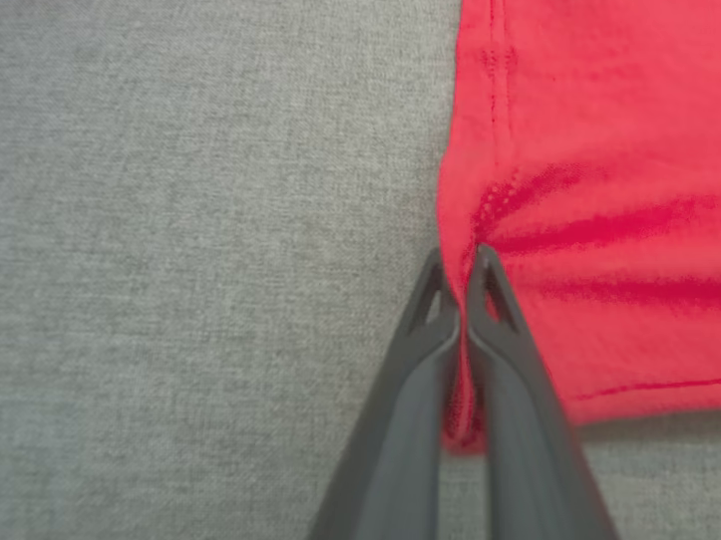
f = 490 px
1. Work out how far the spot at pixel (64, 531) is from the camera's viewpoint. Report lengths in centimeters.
From the viewpoint of this photo, the spot at pixel (64, 531) is 10.9 cm away.
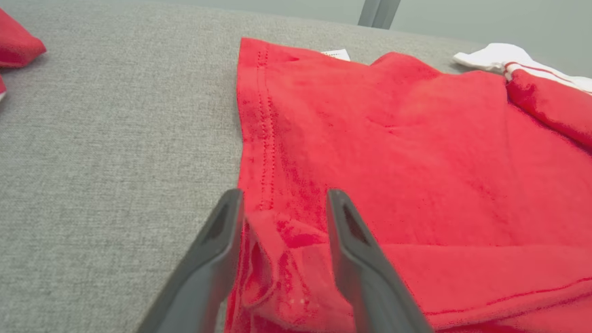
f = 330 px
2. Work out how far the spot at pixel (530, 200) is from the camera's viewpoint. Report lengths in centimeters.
From the viewpoint of this photo, the spot at pixel (530, 200) is 18.3 cm away.
